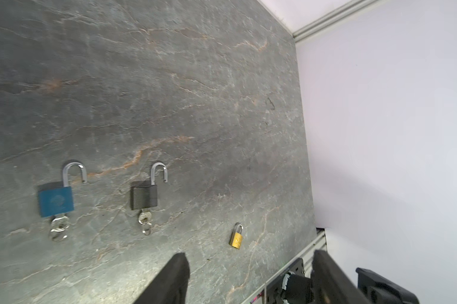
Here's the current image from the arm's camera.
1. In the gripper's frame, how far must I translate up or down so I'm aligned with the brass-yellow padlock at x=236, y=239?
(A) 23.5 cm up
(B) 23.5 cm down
(B)
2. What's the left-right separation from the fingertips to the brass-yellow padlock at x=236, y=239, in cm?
1.6 cm left
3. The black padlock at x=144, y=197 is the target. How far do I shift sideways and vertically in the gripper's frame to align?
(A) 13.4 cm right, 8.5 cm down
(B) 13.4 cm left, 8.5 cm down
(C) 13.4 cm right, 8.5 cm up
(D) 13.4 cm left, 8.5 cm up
(B)
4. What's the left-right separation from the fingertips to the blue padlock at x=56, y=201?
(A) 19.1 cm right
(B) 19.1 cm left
(B)
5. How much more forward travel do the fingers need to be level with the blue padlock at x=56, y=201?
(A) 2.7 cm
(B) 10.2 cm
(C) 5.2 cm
(B)
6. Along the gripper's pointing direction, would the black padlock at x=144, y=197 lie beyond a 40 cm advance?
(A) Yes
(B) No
(B)
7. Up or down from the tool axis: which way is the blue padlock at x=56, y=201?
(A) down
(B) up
(A)
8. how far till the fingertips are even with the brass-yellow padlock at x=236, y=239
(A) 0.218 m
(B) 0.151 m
(A)
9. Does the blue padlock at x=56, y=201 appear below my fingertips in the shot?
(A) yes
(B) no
(B)
